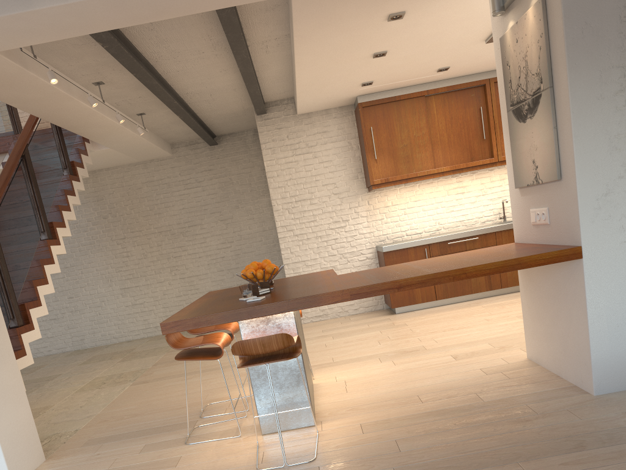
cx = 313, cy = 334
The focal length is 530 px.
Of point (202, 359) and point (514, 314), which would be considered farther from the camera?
point (514, 314)

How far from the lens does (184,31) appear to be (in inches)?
172

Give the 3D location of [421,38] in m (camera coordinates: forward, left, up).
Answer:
(4.93, -1.00, 2.73)

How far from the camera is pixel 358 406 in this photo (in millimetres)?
3836

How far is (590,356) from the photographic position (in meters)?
3.22

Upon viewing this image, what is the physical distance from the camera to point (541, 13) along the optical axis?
301 cm

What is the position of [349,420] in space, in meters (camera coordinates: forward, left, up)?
(3.61, -0.25, -0.58)

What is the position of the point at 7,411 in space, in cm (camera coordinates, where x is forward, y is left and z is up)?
(357, 205, -52)

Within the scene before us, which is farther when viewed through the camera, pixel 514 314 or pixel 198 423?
pixel 514 314

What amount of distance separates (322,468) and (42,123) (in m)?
5.33

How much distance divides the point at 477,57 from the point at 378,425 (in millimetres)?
4674

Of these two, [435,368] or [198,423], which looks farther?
[435,368]

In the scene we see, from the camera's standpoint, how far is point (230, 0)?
3292 millimetres

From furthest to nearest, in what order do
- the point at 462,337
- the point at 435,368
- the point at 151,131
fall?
1. the point at 151,131
2. the point at 462,337
3. the point at 435,368

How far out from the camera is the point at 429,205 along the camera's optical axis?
7.39m

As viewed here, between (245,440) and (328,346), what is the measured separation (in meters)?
2.50

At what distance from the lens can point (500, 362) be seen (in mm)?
4242

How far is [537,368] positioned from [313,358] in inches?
90.4

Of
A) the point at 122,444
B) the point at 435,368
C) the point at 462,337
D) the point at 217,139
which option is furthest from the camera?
the point at 217,139

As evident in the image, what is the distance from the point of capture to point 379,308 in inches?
301

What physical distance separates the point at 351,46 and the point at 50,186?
11.7 ft

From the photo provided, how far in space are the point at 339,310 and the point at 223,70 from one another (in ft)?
11.4

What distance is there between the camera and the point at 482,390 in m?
3.71
